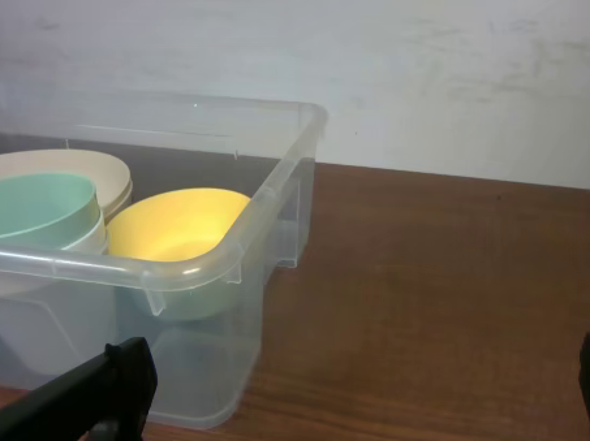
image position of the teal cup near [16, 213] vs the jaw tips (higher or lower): Higher.
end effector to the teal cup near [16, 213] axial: 0.163 meters.
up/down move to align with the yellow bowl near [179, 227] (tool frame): 0.105 meters down.
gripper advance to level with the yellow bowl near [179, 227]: 0.266 meters.
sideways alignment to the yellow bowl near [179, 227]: 0.163 meters to the left.
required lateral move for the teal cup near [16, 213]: Left.
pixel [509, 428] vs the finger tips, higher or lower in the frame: Lower.
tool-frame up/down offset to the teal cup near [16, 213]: 0.043 meters down.
